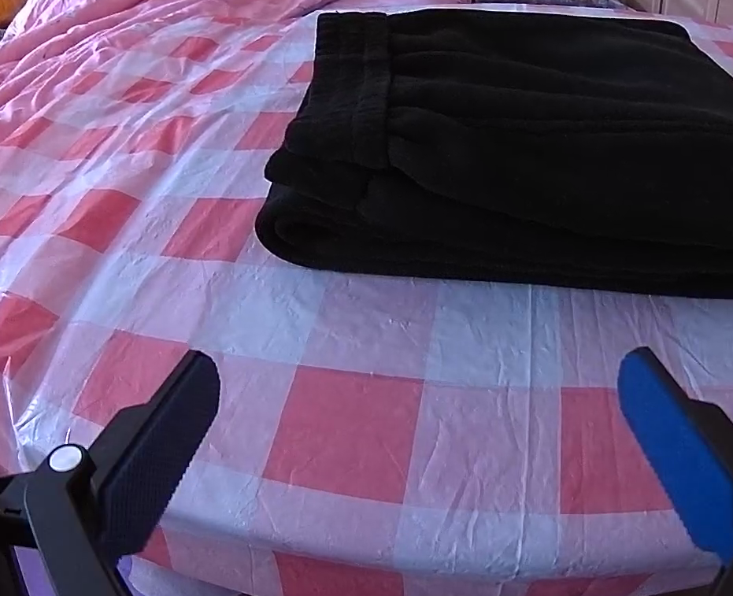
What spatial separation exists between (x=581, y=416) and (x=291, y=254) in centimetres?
16.2

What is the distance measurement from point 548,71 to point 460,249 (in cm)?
11.8

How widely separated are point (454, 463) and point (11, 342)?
0.855 ft

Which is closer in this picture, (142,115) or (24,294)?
(24,294)

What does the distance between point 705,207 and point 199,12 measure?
3.205 ft

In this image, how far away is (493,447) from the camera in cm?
17.7

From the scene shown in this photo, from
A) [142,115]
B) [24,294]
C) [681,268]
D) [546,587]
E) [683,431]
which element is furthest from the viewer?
[142,115]

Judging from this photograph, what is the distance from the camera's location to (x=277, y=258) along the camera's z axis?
0.869 feet

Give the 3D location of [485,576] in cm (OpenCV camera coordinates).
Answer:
(4.0, 10.5, 15.5)

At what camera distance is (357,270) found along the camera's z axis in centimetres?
24.6

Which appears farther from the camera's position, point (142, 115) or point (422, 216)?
point (142, 115)

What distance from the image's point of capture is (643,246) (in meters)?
0.205

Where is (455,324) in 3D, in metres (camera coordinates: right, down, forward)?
(0.040, 0.013, 0.220)

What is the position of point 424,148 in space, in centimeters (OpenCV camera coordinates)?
(2.4, -6.3, 19.8)

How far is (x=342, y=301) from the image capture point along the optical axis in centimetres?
23.9

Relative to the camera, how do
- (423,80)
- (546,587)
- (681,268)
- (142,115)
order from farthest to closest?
(142,115) → (423,80) → (681,268) → (546,587)

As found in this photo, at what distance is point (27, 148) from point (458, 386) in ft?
1.582

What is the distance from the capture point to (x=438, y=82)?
222 millimetres

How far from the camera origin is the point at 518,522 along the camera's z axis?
0.513 feet

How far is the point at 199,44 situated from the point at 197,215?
0.383 meters

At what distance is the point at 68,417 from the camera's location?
0.205 meters

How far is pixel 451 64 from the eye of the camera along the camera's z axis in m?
0.245

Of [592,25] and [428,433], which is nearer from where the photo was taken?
[428,433]
